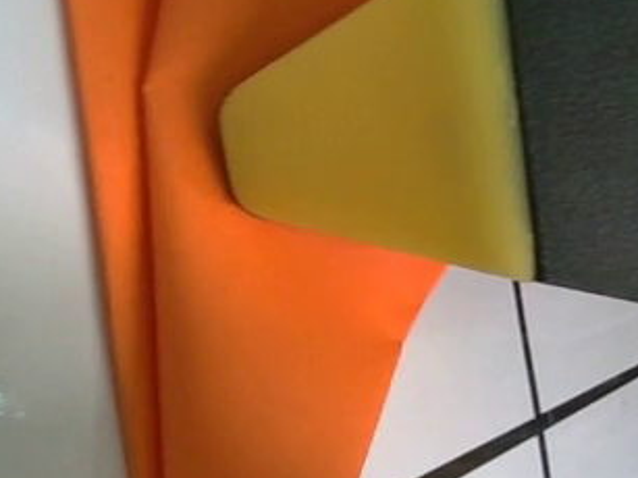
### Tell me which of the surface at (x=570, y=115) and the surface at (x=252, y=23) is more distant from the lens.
the surface at (x=252, y=23)

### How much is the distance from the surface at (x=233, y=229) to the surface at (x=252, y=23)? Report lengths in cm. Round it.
3cm

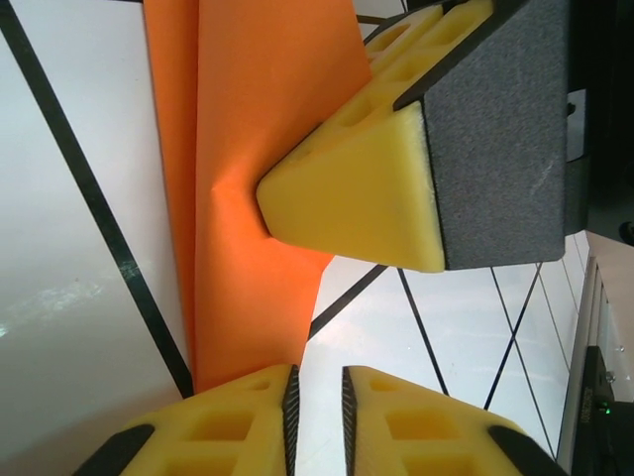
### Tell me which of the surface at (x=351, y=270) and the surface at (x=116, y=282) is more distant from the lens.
the surface at (x=351, y=270)

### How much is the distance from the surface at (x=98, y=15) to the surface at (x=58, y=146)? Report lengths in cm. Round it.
3cm

